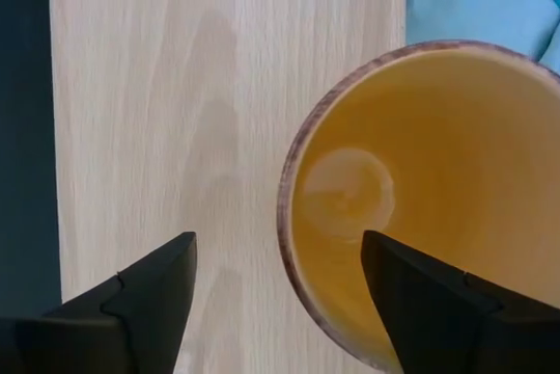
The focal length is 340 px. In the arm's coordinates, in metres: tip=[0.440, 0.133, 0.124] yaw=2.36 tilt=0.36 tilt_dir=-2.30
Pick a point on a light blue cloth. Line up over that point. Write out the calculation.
Light blue cloth: pixel (532, 26)
Where the gripper would land: (281, 249)
Gap right in the image ≈ 0.152 m
Gap up in the image ≈ 0.116 m
Image right, in the arm's axes = (cos(yaw), sin(yaw)) = (cos(2.36), sin(2.36)) = (-0.710, 0.704)
Image up, in the arm's axes = (-sin(yaw), cos(yaw)) = (-0.704, -0.710)
Move = gap right * image right + gap up * image up = 0.152 * (-0.710, 0.704) + 0.116 * (-0.704, -0.710) = (-0.190, 0.025) m
Goal = tip + move = (0.440, 0.133) + (-0.190, 0.025) = (0.250, 0.158) m
Distance to move = sqrt((-0.190)^2 + 0.025^2) = 0.192 m
Lined up before the move (within 0.02 m)? 0.192 >= 0.02, so no
